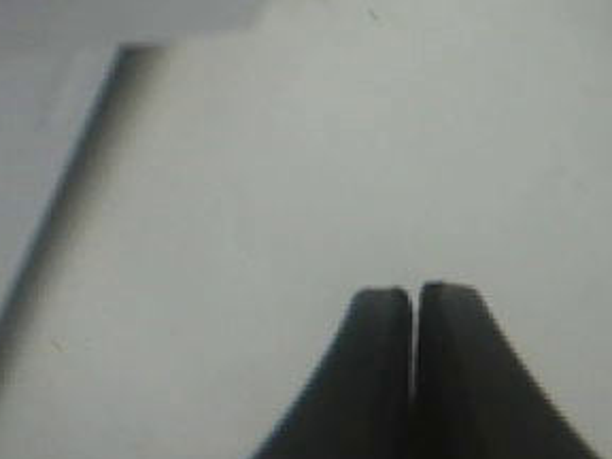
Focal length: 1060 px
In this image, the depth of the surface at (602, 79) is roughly 179 millimeters.
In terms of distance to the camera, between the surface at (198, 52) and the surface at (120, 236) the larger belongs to the surface at (120, 236).
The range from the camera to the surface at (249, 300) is 264 millimeters.
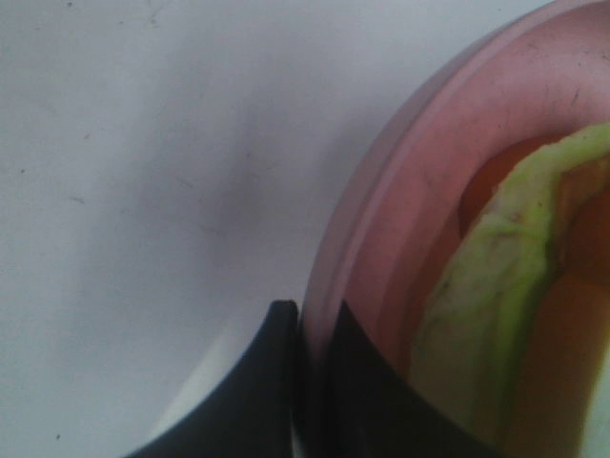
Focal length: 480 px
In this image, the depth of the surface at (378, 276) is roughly 134 millimeters.
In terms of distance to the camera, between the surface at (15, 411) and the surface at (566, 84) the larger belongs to the surface at (15, 411).
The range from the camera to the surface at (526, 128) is 142 millimeters.
